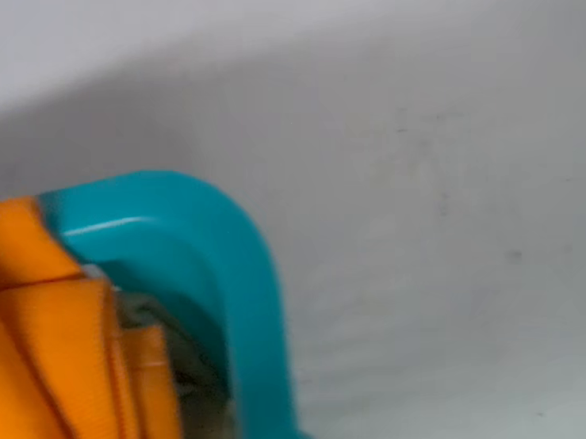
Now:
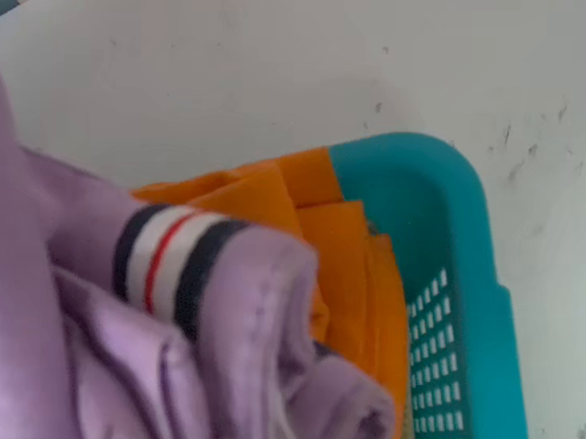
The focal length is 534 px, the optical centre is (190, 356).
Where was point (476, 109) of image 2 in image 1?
out of view
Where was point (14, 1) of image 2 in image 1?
out of view
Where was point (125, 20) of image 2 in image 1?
out of view
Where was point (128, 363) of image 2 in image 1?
moved
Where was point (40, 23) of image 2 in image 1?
out of view
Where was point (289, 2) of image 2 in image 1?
out of view
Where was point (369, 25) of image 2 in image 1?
out of view
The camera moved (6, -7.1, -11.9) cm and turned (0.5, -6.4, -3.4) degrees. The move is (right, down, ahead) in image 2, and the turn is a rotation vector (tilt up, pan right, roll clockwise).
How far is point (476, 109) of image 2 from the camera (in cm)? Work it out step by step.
Match in image 1: out of view, so can't triangulate
Depth by eye ≈ 29.8 cm
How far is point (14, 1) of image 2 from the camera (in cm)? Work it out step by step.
Match in image 1: out of view, so can't triangulate
Depth by eye ≈ 48.4 cm
